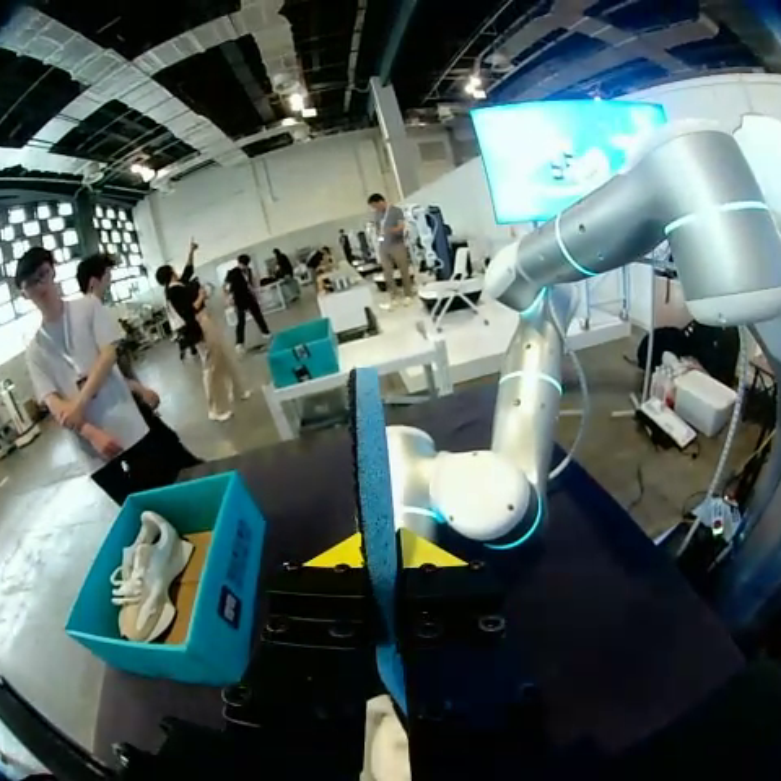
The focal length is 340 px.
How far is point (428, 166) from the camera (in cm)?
612.8
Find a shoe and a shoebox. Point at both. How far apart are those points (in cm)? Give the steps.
Shoe: at (157, 557), depth ~ 47.1 cm
Shoebox: at (305, 350), depth ~ 137.0 cm
Difference across the image ~ 48.9 cm
Depth difference = 137.0 - 47.1 = 89.9 cm
Distance = sqrt(difference across the image**2 + depth difference**2) = sqrt(48.9**2 + 89.9**2) = 102.3 cm
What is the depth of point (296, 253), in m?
7.120
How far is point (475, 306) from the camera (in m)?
3.816
